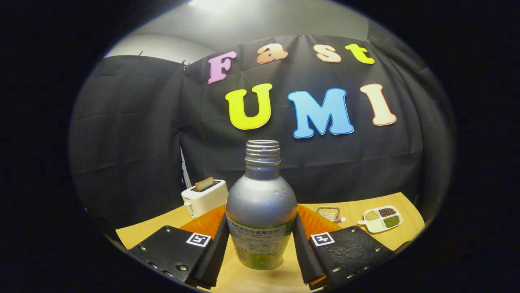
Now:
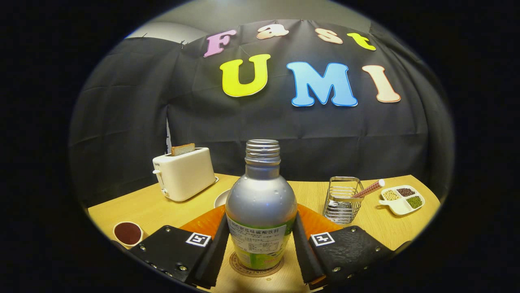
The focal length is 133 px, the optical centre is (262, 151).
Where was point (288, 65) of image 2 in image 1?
[289, 95]
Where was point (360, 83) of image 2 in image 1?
[358, 107]
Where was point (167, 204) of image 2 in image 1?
hidden
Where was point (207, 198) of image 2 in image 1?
hidden
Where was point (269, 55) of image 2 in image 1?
[270, 85]
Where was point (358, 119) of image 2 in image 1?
[353, 145]
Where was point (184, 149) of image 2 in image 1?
[205, 183]
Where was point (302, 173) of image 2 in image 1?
[302, 197]
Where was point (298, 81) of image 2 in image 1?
[299, 113]
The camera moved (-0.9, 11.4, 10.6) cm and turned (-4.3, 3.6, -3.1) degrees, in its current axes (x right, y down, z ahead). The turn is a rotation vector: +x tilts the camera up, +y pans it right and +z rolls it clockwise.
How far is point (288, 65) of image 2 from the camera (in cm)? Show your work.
Match in image 1: (289, 95)
Lens distortion: too large to triangulate
Estimated depth ~ 52.0 cm
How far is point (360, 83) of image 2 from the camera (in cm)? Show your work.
Match in image 1: (358, 107)
Lens distortion: too large to triangulate
Estimated depth ~ 43.1 cm
